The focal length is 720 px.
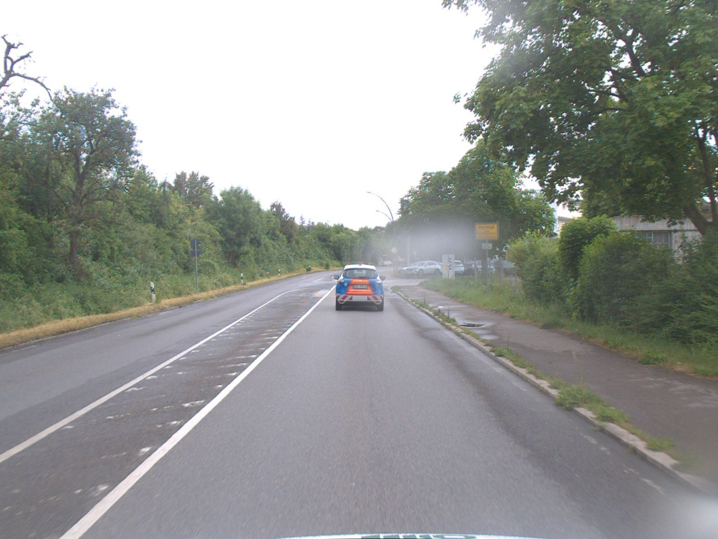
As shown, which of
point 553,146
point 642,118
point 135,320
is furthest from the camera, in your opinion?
point 135,320

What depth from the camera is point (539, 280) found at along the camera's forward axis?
23808 mm

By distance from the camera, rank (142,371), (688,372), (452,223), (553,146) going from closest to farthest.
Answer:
(688,372)
(142,371)
(553,146)
(452,223)

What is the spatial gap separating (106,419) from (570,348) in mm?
8273

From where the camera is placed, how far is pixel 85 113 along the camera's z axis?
2754 centimetres

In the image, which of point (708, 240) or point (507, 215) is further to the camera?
point (507, 215)

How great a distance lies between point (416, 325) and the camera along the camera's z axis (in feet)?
62.7

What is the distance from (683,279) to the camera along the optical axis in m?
13.1

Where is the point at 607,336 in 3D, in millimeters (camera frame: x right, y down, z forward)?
(4686, 1204, 13511)

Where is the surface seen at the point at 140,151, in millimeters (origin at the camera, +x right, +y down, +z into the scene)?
(-8556, -4404, 28615)

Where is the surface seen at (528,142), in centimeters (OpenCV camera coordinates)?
(337, -240, 1425)

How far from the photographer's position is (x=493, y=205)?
5378 cm

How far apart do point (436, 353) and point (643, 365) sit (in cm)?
362

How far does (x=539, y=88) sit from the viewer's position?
13544mm

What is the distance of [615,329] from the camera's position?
15.5 meters

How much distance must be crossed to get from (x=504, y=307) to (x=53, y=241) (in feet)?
53.2

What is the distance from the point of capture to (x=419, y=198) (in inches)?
2239

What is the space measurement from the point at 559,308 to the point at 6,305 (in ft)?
54.0

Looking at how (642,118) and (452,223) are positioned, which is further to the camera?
(452,223)

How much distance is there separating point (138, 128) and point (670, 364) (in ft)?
74.8

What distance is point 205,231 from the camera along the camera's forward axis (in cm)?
6435

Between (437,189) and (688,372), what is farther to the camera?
(437,189)

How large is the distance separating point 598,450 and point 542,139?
30.1ft
